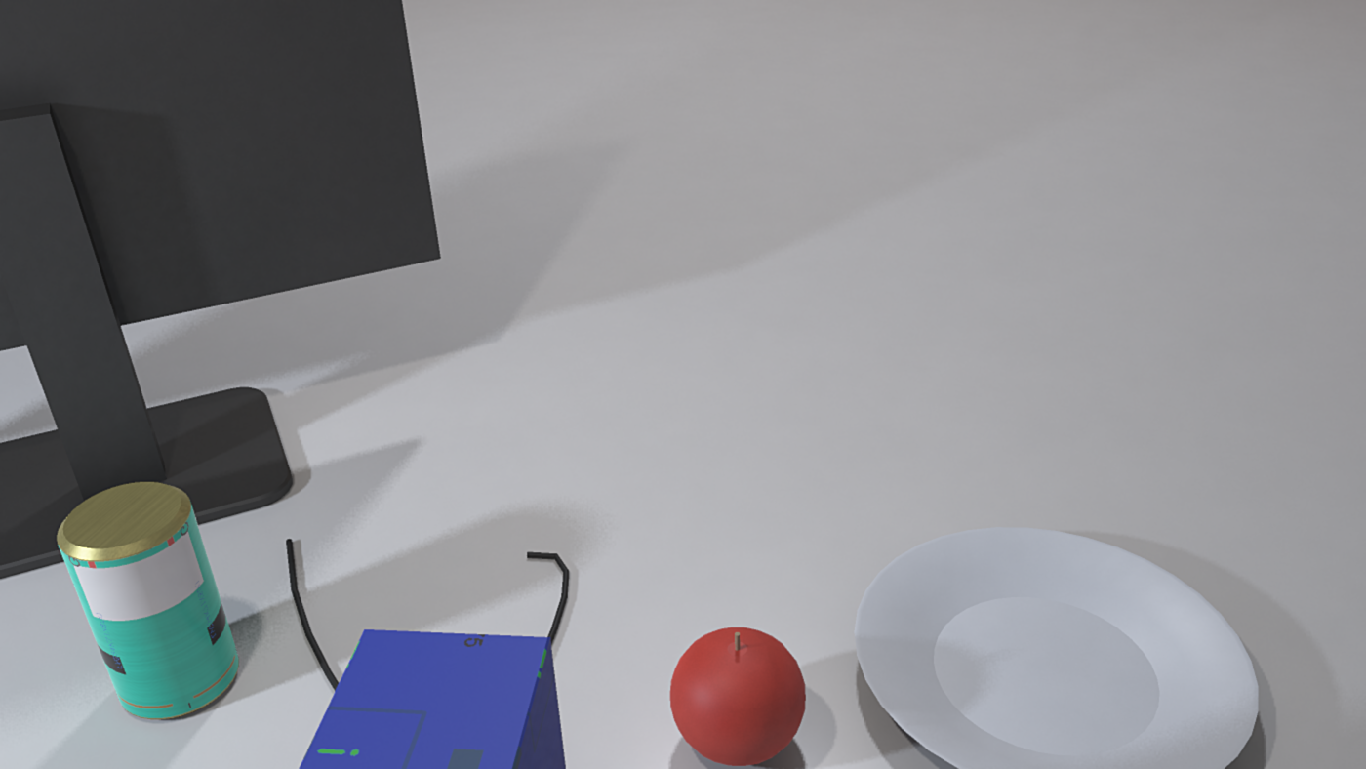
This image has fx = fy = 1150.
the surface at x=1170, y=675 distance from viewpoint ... 64.1 centimeters
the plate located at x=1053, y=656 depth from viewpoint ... 66.0 centimeters
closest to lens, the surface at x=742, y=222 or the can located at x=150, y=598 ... the can located at x=150, y=598
